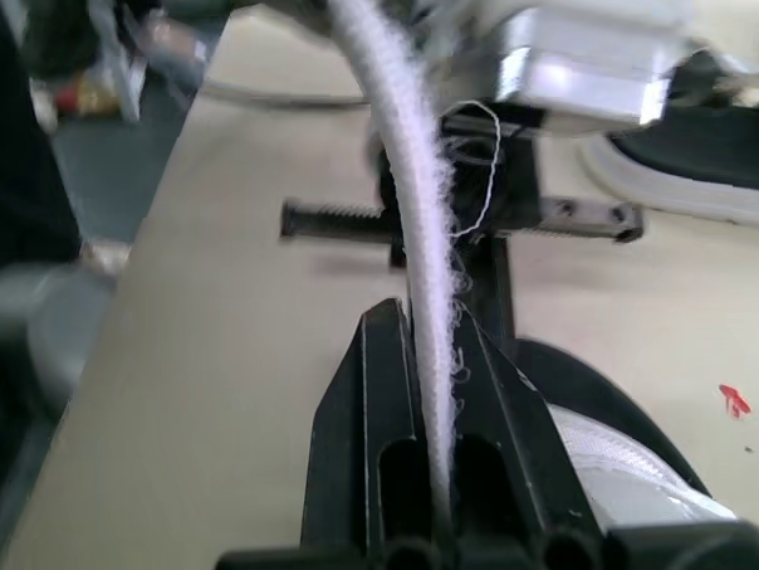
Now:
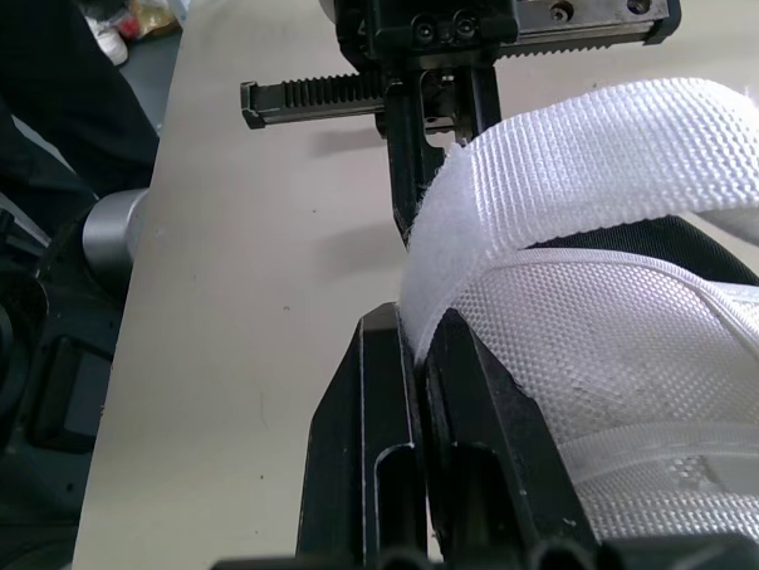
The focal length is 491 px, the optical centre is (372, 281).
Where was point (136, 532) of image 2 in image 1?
out of view
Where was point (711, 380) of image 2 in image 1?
hidden
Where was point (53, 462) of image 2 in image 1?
out of view
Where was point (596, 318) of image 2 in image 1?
hidden
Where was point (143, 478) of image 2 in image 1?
out of view
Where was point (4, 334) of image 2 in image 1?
out of view
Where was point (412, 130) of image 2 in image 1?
hidden
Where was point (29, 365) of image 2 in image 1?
out of view
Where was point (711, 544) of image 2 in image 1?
on the gripper
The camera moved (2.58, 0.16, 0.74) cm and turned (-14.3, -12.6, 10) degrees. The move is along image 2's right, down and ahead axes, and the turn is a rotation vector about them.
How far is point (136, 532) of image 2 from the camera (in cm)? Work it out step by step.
Same point in image 1: out of view, so can't triangulate
Depth: about 15.3 cm
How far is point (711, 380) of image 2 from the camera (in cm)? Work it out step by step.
Same point in image 1: hidden, so can't triangulate
Depth: about 9.4 cm
